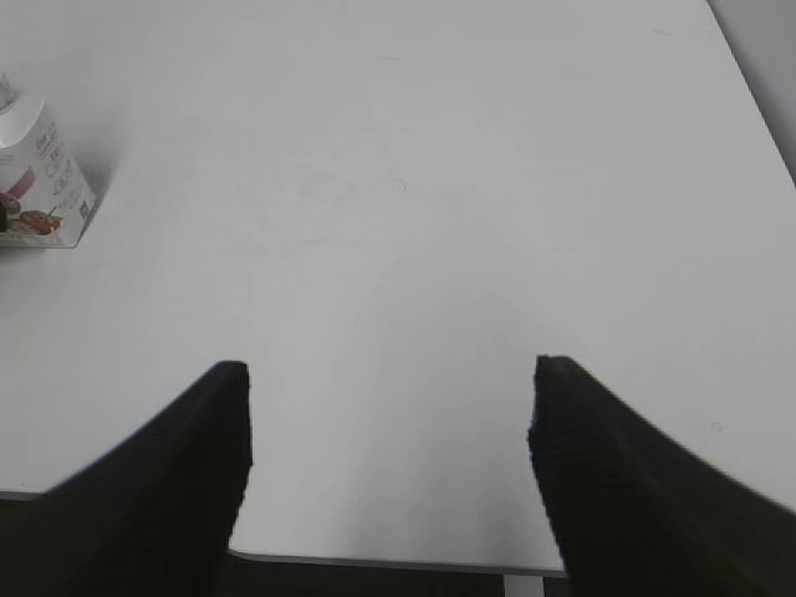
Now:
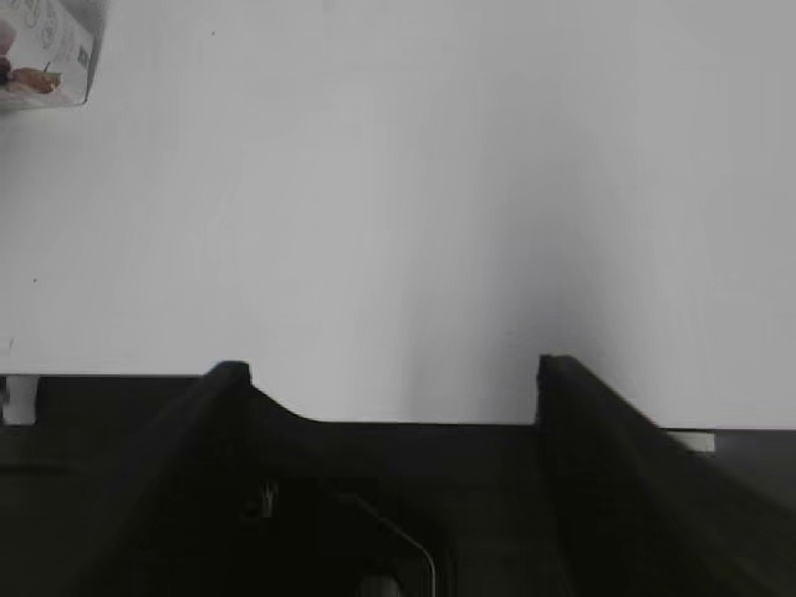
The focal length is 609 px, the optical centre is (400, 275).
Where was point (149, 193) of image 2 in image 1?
[118, 324]
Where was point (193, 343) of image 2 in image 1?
hidden
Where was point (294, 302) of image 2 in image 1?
hidden
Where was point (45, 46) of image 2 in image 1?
[56, 193]
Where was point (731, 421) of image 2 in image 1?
hidden
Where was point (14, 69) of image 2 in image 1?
[22, 211]
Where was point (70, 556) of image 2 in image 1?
on the gripper
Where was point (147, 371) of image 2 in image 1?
hidden
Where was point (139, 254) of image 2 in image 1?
[96, 376]
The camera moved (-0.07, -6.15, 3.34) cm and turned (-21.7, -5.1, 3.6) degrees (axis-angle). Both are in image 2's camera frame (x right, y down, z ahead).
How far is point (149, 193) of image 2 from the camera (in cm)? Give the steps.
In image 1: (118, 324)
Lens distortion: small
With the camera's turn undone = (118, 324) rotated by (21.7, 5.1, -3.6) degrees = (169, 107)
Parallax in y = 107 - 193 = -86 px
Pixels from centre = 107 - 275 = -168 px
Depth = (focal length · move down - pixels from centre · move ahead) / parallax = (609 · (-6.15) - (-168) · 3.34) / (-86) = (-3745.35 - (-561.12)) / (-86) = -3184.23 / (-86) = 37.0 cm
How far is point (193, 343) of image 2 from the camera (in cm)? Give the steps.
In image 1: hidden, so can't triangulate
Estimated depth ≈ 33.8 cm
